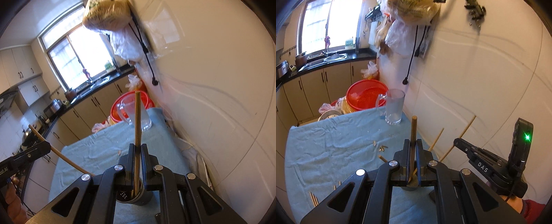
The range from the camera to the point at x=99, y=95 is 140.7cm.
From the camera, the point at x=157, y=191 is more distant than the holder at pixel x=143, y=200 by 4.3cm.
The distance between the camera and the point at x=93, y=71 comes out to 175.3cm.
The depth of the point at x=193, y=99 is 30.3cm.
